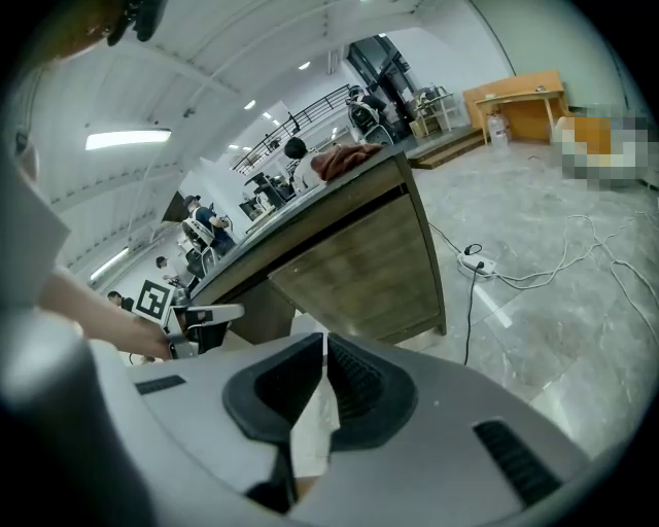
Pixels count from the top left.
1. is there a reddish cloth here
yes
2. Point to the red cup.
no red cup visible
